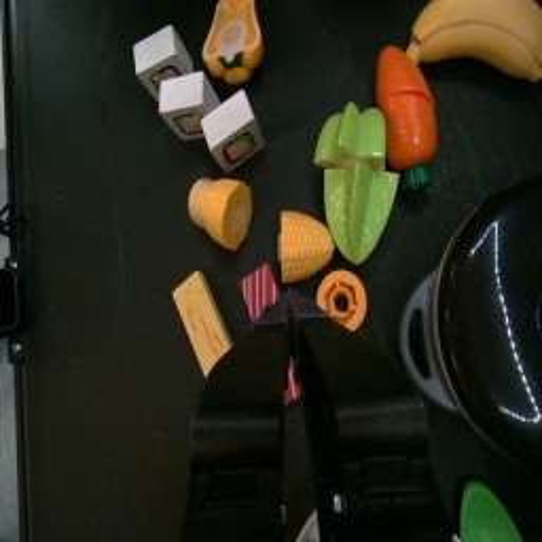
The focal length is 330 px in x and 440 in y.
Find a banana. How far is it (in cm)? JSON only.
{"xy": [477, 30], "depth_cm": 22.0}
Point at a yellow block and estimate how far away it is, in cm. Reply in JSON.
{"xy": [204, 322], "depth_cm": 25.4}
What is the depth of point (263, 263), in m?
0.261
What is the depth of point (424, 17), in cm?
23.4
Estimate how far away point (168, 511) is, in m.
0.252
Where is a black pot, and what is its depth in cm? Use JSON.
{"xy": [492, 297], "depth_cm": 15.5}
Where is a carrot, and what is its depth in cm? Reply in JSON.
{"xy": [403, 102], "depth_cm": 22.0}
